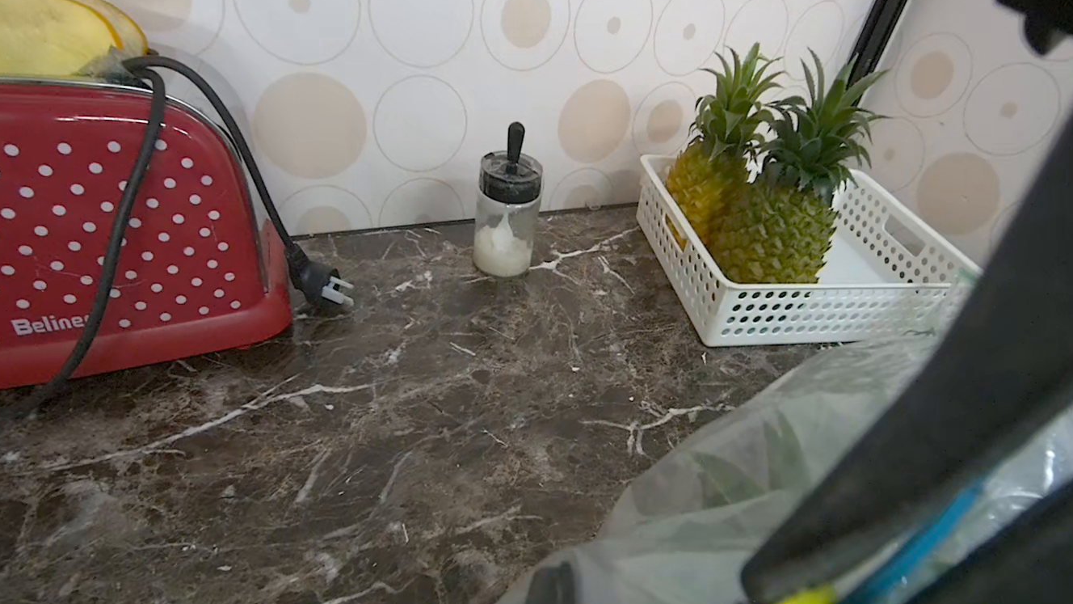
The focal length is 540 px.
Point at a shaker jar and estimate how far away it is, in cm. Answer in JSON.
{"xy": [510, 172], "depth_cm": 52.3}
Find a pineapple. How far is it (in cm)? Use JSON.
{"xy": [768, 242], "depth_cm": 52.9}
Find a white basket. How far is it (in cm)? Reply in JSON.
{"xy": [774, 314], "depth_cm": 53.7}
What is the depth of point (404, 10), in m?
0.535
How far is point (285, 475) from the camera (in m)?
0.374
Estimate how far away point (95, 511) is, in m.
0.335
